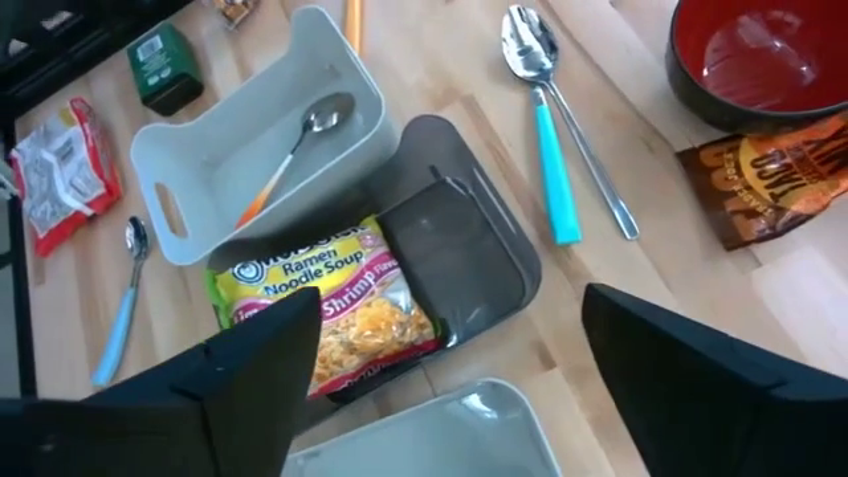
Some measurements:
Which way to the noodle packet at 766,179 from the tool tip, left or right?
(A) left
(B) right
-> (B)
